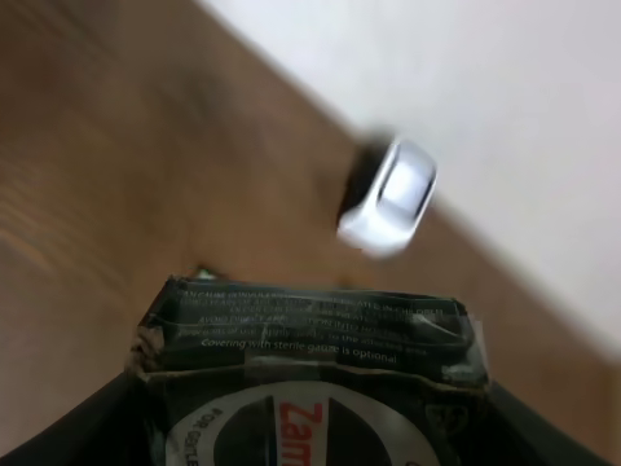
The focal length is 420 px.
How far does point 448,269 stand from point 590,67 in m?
0.34

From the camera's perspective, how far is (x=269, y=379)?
6.9cm

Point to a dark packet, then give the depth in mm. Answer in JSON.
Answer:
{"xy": [311, 350], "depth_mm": 71}

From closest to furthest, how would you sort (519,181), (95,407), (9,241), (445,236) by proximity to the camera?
(95,407), (9,241), (519,181), (445,236)

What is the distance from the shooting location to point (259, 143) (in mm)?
510

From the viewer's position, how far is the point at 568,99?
462 mm

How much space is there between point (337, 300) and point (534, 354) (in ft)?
2.74

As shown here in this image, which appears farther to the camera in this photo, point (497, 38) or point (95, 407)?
point (497, 38)

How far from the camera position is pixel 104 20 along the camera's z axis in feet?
1.40

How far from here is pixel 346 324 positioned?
0.253 ft

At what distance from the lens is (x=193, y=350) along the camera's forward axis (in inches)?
2.77

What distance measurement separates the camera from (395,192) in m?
0.53

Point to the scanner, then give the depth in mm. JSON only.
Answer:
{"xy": [387, 196], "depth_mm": 521}

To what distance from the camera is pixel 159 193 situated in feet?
1.40

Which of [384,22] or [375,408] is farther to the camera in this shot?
[384,22]

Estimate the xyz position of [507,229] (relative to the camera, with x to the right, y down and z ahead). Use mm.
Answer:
(324, -5, 703)

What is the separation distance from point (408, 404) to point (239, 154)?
0.45 metres

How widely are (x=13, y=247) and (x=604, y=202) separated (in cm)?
69.6

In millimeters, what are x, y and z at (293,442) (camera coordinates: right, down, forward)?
(-3, 37, 74)
